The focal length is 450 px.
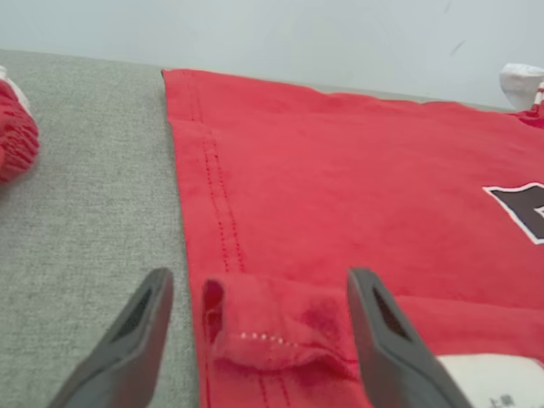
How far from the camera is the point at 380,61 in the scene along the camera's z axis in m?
0.492

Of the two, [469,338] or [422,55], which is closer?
[469,338]

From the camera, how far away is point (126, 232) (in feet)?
0.474

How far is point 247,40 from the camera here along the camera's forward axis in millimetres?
453

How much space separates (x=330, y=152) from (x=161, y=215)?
92 mm

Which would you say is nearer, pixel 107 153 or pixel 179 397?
pixel 179 397

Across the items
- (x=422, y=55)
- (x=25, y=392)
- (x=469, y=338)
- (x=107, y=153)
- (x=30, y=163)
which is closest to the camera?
(x=25, y=392)

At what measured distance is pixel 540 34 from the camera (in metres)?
0.504

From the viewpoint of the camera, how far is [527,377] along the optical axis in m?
0.100

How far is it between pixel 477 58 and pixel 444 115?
274 millimetres

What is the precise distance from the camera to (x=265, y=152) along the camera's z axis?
0.648 feet

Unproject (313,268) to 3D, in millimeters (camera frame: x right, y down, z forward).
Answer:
(13, 20, 141)

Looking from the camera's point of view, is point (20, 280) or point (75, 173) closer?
point (20, 280)

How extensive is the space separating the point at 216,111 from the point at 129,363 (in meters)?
0.162

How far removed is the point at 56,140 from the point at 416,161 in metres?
0.162

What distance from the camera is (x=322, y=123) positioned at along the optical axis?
237mm

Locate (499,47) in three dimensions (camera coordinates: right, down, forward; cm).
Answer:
(24.9, -17.1, 50.6)

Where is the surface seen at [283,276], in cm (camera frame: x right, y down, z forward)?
(0.3, 2.2, 13.5)

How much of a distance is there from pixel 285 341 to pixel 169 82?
171mm

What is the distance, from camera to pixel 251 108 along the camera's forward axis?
233 mm

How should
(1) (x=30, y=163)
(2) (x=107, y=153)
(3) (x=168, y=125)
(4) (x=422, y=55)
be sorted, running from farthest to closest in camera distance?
(4) (x=422, y=55) → (3) (x=168, y=125) → (2) (x=107, y=153) → (1) (x=30, y=163)

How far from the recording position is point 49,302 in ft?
0.388

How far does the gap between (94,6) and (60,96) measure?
0.238 m
